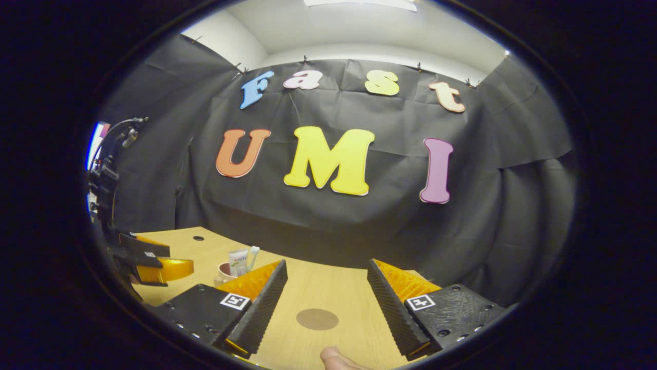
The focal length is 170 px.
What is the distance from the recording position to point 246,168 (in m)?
0.73

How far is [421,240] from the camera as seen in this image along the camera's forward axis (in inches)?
23.00

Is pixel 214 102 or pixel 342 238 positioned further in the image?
pixel 214 102

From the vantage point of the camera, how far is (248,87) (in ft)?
2.86

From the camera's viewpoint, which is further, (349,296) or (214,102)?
(214,102)

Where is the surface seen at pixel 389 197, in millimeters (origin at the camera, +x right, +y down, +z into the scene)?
(235, 37, 618)

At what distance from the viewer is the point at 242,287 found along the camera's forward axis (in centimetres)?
8.5

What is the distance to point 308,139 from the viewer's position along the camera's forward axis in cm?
72.3

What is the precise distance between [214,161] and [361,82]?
3.240 feet

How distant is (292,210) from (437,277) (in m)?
0.76

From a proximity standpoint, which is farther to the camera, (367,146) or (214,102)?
(214,102)

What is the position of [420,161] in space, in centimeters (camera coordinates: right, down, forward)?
(37.8, -13.1, 60.6)

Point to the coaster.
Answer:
(317,319)

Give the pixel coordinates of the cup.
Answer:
(223,271)

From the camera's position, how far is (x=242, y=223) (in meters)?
0.68

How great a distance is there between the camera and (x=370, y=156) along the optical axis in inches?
26.20

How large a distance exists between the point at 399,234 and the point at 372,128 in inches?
21.16

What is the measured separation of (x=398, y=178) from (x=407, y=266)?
440 millimetres

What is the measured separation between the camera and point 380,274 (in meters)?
0.11
